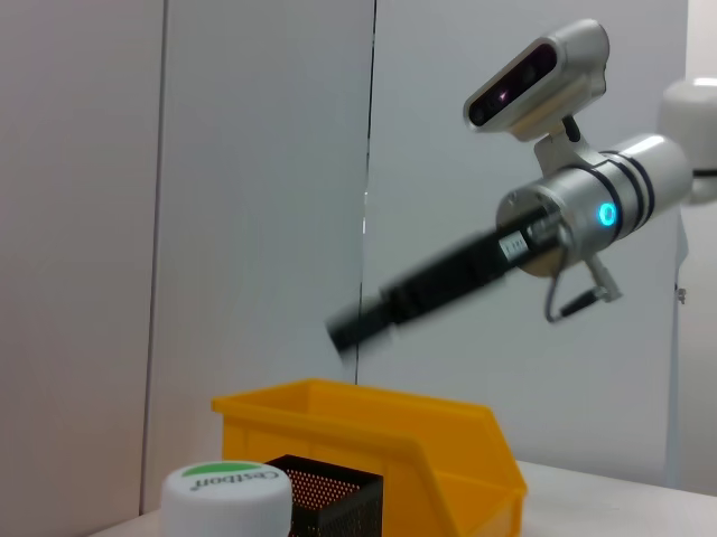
Along the camera's viewing axis, the spot at pixel (518, 30) is 91 centimeters out.
The vector from the spot at pixel (580, 435) to the spot at pixel (108, 67) has a length of 69 centimeters.
The camera is separated from the spot at pixel (50, 487) by 54 centimeters.
The camera sees the spot at pixel (207, 378) at a depth of 69 centimeters.
The camera's distance to the spot at pixel (108, 67) comes out to 57 centimeters.
